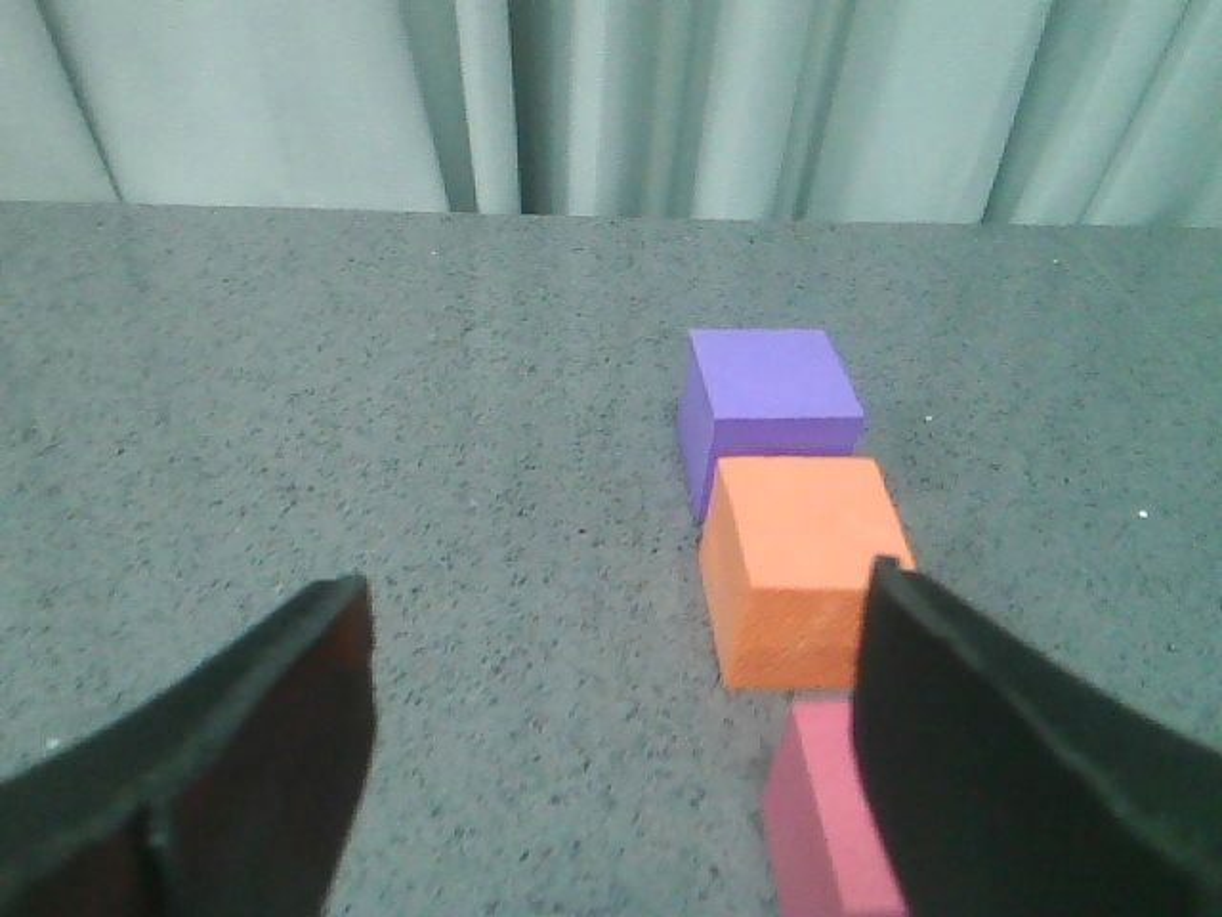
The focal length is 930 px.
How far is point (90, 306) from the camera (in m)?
0.49
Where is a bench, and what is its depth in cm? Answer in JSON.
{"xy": [382, 421], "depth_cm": 43.8}
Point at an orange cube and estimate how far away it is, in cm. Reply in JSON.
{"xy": [800, 574], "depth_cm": 30.5}
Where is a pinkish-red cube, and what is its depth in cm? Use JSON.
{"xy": [831, 820], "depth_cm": 24.2}
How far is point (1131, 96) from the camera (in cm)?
57.7
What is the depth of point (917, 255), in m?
0.58
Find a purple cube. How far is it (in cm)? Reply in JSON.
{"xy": [770, 402], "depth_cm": 37.2}
